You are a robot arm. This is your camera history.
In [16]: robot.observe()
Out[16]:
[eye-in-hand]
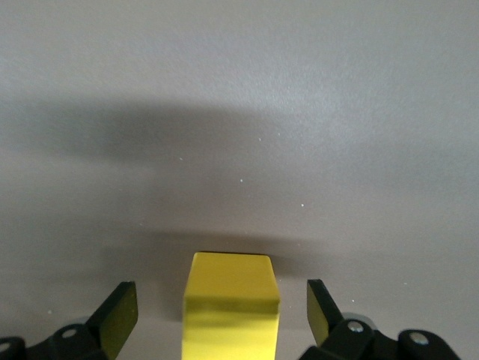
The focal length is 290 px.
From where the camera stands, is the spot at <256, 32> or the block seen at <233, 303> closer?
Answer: the block seen at <233, 303>
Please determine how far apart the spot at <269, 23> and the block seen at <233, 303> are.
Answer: 155mm
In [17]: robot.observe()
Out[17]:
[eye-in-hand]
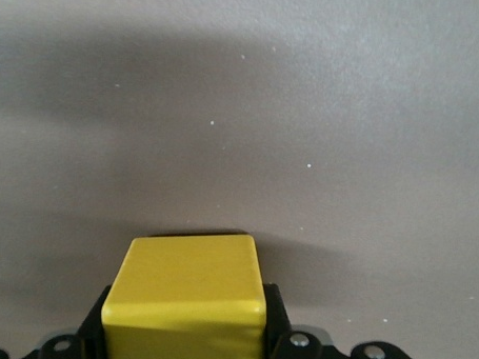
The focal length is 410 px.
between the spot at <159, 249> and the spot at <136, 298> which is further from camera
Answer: the spot at <159, 249>
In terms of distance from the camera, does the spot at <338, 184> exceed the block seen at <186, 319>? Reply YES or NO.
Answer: YES
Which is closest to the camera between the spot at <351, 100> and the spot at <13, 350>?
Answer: the spot at <351, 100>
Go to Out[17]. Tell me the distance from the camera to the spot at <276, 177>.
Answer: 169mm
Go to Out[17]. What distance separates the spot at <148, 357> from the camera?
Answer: 124mm
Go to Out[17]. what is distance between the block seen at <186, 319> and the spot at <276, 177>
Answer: 70mm
